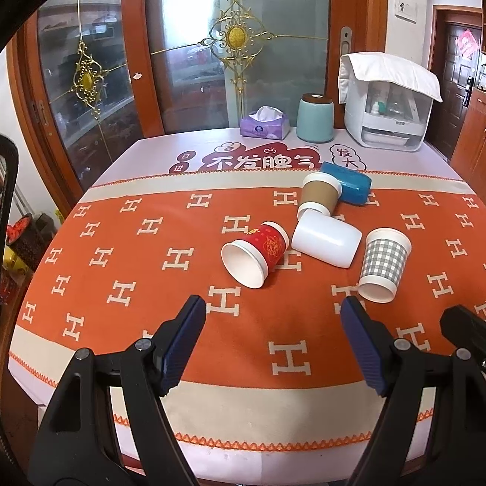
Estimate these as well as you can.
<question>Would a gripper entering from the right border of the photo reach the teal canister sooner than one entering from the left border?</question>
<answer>Yes.</answer>
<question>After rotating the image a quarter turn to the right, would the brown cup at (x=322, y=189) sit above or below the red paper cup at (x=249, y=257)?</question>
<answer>Below.</answer>
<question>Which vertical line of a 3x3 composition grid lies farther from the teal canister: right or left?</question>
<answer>Left.</answer>
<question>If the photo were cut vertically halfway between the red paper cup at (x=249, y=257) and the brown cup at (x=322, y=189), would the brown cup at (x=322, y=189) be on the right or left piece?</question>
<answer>Right.</answer>
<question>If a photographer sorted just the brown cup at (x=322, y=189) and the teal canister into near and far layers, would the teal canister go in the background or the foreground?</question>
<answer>The background.</answer>
